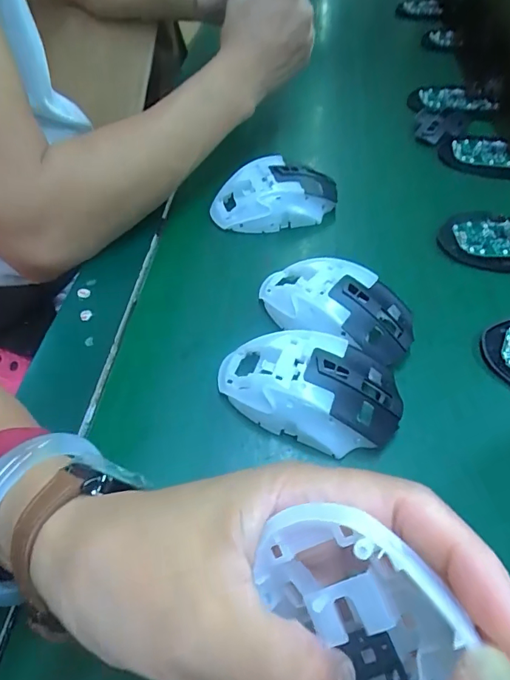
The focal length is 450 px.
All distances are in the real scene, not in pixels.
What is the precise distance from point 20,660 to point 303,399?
192mm

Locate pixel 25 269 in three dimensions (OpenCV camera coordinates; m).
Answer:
(-0.178, -0.055, 0.349)

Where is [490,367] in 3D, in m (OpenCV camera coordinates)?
(0.164, 0.019, 0.314)

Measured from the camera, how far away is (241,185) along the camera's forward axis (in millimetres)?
402

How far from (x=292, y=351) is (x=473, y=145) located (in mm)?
350

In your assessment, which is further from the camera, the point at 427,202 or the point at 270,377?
the point at 427,202

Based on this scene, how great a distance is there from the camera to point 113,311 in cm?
33.9

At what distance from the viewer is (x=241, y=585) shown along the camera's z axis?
121mm

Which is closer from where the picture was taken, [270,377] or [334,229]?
[270,377]

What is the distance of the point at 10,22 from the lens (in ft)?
1.16

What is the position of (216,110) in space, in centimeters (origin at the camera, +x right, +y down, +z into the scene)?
(-3.3, -19.4, 38.2)

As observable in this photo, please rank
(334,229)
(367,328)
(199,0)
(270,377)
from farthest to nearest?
(199,0)
(334,229)
(367,328)
(270,377)

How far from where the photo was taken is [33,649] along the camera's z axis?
219 millimetres

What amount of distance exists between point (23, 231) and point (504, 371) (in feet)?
1.16

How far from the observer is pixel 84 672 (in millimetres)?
220

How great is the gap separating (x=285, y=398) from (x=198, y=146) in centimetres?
22.7

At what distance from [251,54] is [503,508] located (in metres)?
0.40

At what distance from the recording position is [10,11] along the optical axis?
1.118 ft

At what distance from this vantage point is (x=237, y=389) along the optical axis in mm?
287

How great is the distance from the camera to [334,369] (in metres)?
0.27

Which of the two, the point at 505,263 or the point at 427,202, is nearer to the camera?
the point at 505,263

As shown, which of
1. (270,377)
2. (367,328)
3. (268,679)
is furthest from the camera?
(367,328)

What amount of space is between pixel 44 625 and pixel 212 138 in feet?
1.21
